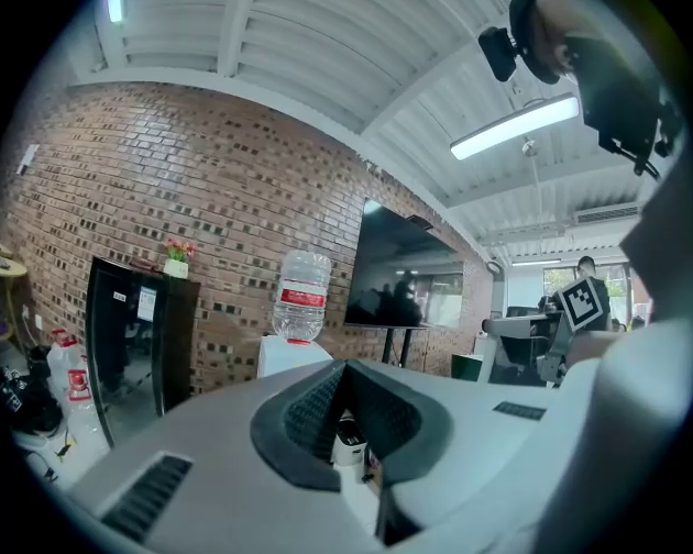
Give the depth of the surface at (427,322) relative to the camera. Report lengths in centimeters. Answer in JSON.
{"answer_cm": 120}
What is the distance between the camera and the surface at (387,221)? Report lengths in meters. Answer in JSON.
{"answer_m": 1.01}
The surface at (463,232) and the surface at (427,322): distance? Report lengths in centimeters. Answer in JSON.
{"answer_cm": 249}
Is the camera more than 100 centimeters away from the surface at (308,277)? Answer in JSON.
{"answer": false}
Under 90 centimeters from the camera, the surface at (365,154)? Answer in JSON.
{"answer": false}
